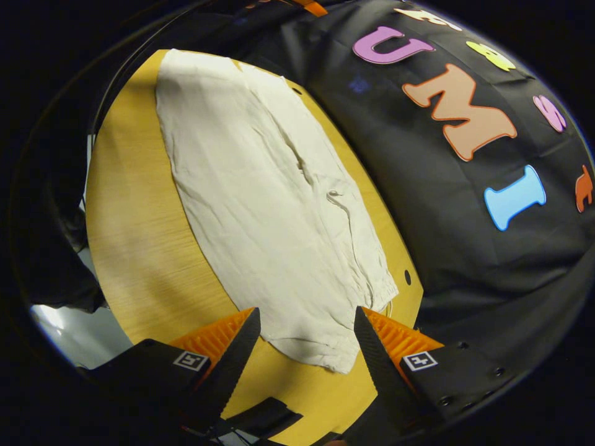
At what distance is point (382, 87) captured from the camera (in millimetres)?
516

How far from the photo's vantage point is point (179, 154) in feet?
0.64

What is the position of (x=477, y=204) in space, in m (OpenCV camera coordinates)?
(0.613, -0.080, 0.472)

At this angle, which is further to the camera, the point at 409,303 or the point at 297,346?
the point at 409,303

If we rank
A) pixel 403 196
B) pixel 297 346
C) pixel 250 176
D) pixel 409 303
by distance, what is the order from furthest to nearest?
pixel 403 196, pixel 409 303, pixel 250 176, pixel 297 346

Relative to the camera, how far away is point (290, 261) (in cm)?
24.2

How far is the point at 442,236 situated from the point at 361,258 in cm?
44.5

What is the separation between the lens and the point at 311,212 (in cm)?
31.0

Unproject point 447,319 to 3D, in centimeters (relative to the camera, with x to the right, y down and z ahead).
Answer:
(64.1, 47.5, 58.0)

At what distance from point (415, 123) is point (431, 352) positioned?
29.38 inches

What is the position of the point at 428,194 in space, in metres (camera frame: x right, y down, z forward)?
(0.451, -0.117, 0.576)

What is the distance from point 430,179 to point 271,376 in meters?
0.73

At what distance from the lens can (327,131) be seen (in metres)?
0.65

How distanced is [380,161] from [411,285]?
1.702ft

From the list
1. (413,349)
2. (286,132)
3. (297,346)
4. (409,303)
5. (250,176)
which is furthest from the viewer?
(409,303)

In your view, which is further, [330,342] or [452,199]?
[452,199]

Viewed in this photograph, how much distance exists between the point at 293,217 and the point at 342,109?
681mm

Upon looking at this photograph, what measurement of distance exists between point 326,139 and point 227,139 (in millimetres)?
401

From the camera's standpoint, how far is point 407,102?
50.1 cm

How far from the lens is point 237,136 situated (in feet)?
0.93

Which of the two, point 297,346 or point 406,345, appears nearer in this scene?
point 406,345

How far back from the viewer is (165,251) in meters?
0.15

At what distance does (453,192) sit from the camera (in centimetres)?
51.9
